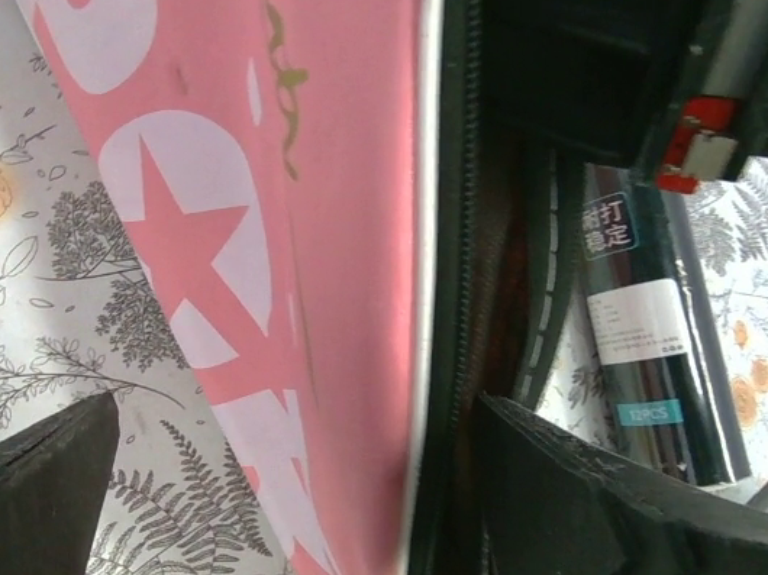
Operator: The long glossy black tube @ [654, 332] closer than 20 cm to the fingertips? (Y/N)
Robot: N
